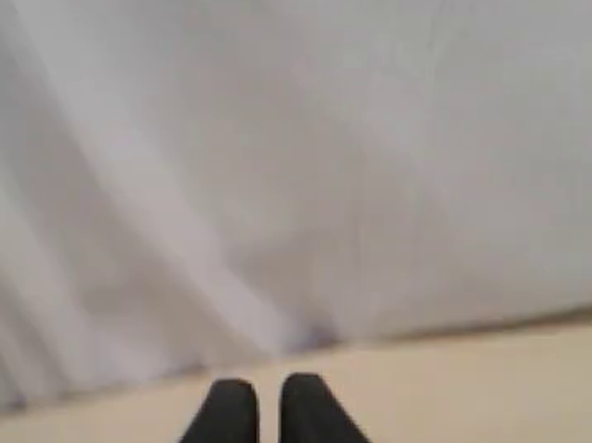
How distant is the surface at (323, 295) from the surface at (295, 43)?
Options: 10.4 centimeters | 20.1 centimeters
20.1 centimeters
Is the surface at (569, 214) out past 90 centimeters from the camera?
Options: Yes | No
No
Camera-to-surface at (323, 295) range?
Options: 44.8 centimeters | 90.4 centimeters | 128.4 centimeters | 63.7 centimeters
63.7 centimeters
Between the surface at (116, 161) and the surface at (394, 316), how far is it?
Options: 24.3 centimeters | 12.3 centimeters
24.3 centimeters
Does the surface at (450, 318) sit beyond the 100 centimeters mark from the camera?
Options: No | Yes
No
Work out how far the surface at (450, 318) is from the surface at (569, 214).
Options: 6.7 centimeters | 2.1 centimeters | 12.1 centimeters | 3.7 centimeters
12.1 centimeters
Less than 50 centimeters from the camera: is that where the surface at (394, 316) is?
Options: Yes | No
No
